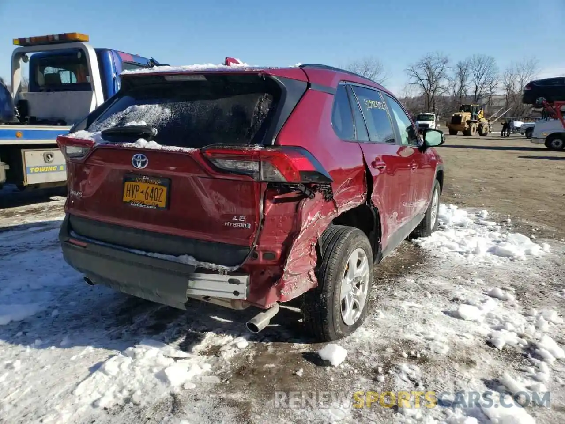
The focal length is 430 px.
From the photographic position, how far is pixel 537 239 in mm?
5793

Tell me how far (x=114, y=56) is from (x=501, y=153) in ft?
64.6

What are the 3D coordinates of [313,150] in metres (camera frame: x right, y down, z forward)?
(0.19, -0.37, 2.62)

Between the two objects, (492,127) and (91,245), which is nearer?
(91,245)

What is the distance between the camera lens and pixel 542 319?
338 cm

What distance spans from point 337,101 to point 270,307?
5.01 ft

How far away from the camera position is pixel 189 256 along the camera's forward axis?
8.26 ft

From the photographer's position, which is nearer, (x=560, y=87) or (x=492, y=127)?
(x=560, y=87)

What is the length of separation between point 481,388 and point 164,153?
2319 millimetres

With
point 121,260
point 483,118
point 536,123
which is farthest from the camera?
point 483,118

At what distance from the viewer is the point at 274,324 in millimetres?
3270

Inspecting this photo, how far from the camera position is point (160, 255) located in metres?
2.58

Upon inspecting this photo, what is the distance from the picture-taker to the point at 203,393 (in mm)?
2447

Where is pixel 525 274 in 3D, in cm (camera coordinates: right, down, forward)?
(251, 65, 447)

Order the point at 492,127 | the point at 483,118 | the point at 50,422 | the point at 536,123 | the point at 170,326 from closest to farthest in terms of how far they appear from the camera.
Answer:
the point at 50,422, the point at 170,326, the point at 536,123, the point at 483,118, the point at 492,127

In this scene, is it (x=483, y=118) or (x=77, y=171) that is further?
(x=483, y=118)

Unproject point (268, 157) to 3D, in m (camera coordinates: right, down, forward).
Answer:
(-0.08, -0.29, 2.31)

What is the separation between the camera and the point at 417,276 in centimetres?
439

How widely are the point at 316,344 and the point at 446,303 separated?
141 cm

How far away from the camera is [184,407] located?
2332mm

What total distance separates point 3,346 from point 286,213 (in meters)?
2.14

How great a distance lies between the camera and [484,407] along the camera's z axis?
2.34 metres

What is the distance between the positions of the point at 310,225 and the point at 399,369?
1.09 meters
